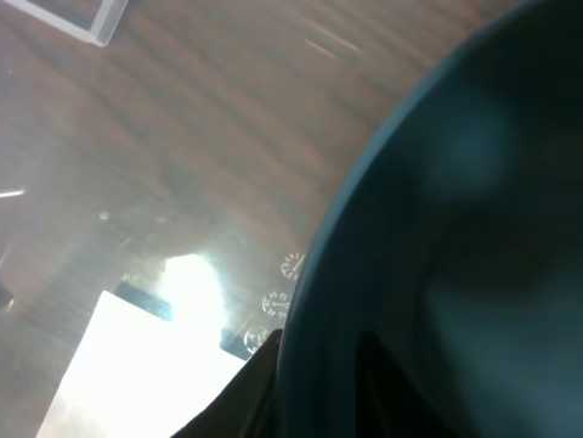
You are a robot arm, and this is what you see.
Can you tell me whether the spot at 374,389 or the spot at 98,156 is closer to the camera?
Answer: the spot at 374,389
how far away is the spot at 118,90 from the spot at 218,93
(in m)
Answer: 0.035 m
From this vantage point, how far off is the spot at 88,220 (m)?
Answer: 0.143 m
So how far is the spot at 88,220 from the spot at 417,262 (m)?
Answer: 0.115 m
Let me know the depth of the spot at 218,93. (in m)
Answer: 0.135 m
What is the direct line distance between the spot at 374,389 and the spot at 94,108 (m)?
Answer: 0.130 m
